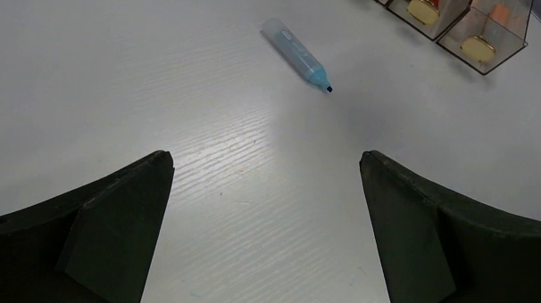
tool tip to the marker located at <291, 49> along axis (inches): 8
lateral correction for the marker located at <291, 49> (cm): right 2
